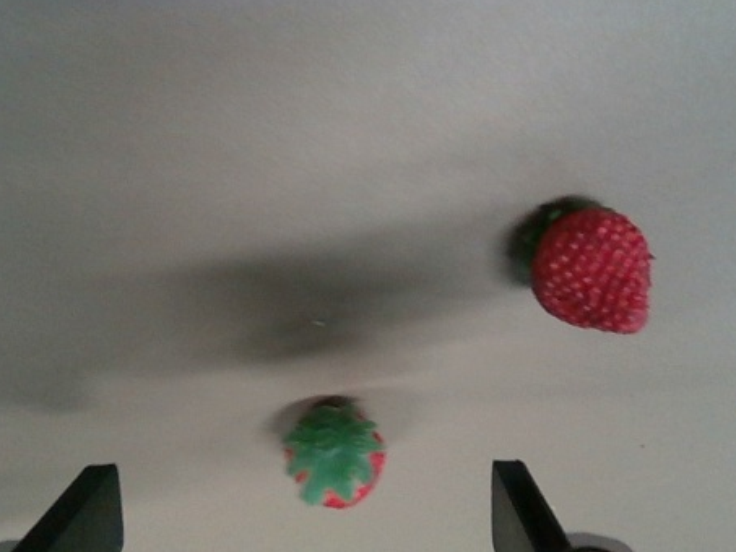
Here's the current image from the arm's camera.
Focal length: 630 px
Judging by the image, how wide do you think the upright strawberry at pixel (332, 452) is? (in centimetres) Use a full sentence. A grasp on the upright strawberry at pixel (332, 452) requires a jaw opening of about 3.0 cm.
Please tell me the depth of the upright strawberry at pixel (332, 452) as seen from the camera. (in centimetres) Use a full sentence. Looking through the camera, the upright strawberry at pixel (332, 452) is about 18.7 cm away.
